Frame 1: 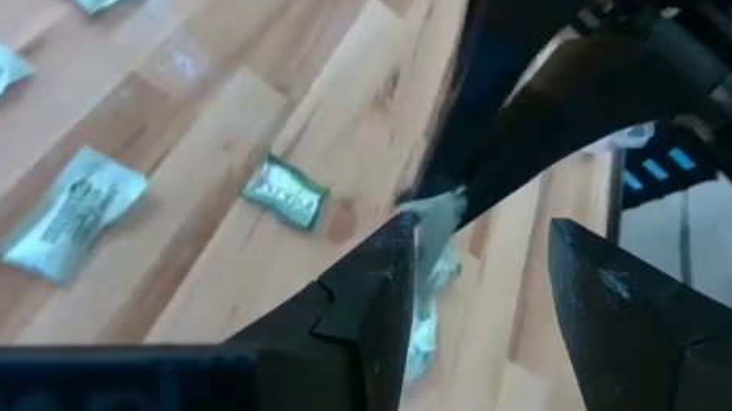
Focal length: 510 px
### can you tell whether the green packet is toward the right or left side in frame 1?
Left.

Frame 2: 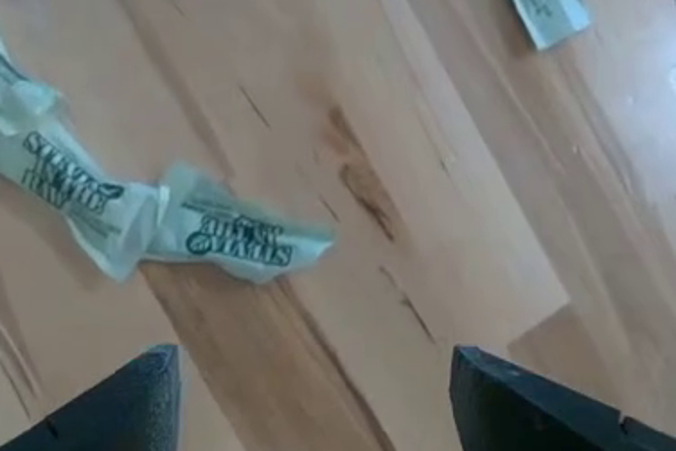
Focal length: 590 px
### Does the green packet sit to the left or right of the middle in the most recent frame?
Left.

